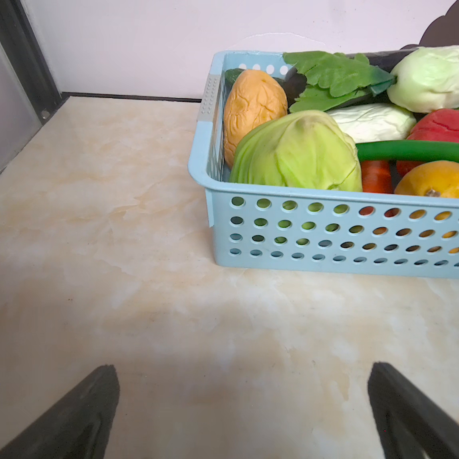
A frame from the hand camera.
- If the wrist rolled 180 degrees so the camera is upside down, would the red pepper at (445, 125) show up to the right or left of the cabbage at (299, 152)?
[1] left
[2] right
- 1
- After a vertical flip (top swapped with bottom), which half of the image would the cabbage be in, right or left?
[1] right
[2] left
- 1
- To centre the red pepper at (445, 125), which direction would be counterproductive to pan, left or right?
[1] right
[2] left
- 2
